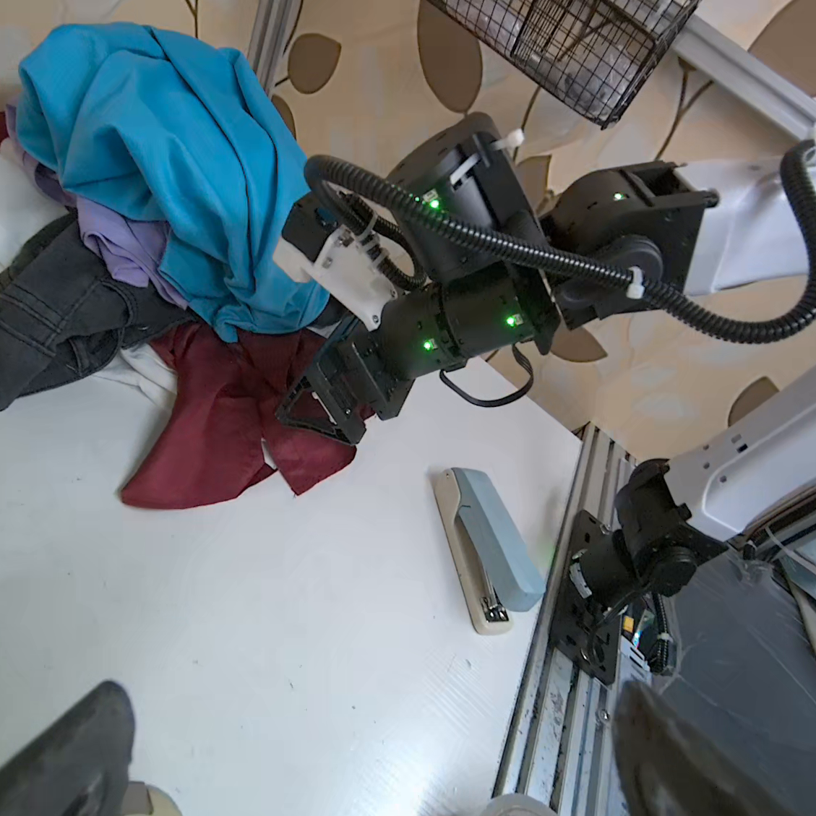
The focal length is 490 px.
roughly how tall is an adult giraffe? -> about 5 metres
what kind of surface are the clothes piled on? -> they're on a smooth white tabletop.
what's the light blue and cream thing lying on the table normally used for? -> stapling papers together
How far is the cloth at (x=223, y=443) from the end effector fingertips? Reply in plain English. -> Measured at the fingertips, my distance to the cloth at (x=223, y=443) is 35.1 cm.
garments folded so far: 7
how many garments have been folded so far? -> 7 garments have been folded so far.
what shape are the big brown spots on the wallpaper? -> they're rounded ovals, a bit like pebbles or leaves.
